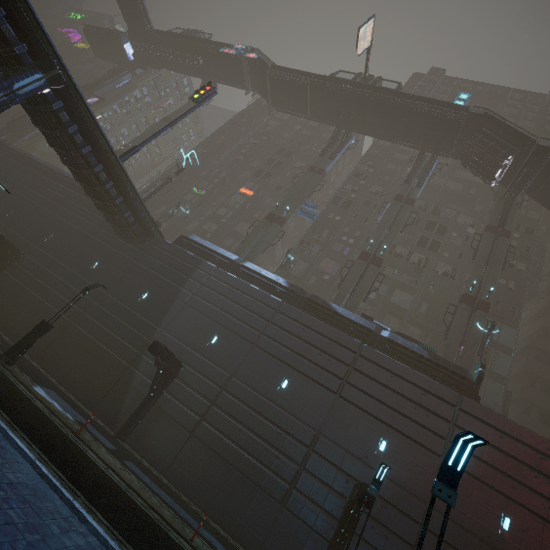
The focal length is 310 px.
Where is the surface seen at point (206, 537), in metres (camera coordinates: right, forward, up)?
(-2.72, 12.93, -10.47)

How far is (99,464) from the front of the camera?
40.7ft

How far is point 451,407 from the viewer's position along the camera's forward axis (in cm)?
1729

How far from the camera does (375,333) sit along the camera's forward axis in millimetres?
20530

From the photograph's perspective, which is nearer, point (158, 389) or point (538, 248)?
point (158, 389)

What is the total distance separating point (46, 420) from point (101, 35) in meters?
67.8

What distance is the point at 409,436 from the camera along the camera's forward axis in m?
16.7

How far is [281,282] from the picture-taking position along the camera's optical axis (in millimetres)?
23716

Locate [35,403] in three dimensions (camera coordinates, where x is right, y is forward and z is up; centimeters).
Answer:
(-1014, 1388, -542)

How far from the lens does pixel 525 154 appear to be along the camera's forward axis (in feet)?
89.3

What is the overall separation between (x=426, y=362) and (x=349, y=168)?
53.2m

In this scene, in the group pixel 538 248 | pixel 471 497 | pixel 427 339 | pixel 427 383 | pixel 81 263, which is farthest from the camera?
pixel 538 248

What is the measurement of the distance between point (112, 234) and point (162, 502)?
21162 millimetres

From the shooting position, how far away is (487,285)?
26.0 meters

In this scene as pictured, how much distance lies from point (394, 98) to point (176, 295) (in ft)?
100

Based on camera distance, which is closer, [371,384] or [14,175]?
[371,384]

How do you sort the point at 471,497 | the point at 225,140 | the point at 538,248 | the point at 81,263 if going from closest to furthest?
1. the point at 471,497
2. the point at 81,263
3. the point at 538,248
4. the point at 225,140

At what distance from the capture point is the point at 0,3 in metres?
13.6

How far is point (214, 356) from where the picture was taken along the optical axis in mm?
20392

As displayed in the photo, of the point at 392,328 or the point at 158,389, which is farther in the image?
the point at 392,328

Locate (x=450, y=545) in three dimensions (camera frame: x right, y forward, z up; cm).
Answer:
(795, 1422, -1224)

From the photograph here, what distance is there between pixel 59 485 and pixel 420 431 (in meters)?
16.0

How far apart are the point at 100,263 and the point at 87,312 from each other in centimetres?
448
